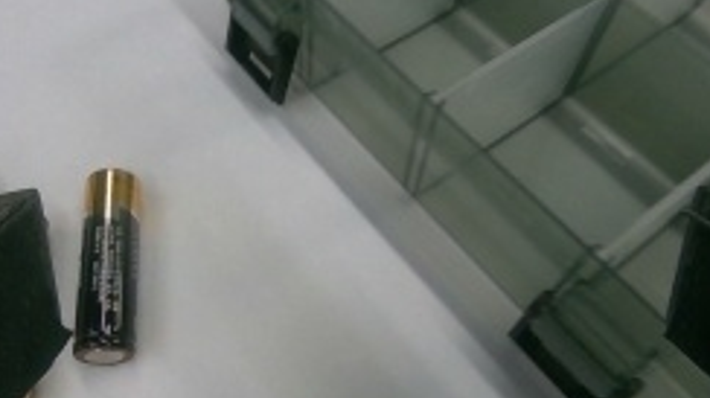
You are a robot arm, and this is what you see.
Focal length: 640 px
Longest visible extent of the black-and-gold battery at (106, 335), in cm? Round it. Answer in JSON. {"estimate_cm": 5}
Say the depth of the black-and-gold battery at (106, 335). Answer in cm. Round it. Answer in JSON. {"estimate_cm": 15}
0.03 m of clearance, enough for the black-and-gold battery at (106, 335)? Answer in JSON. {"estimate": true}
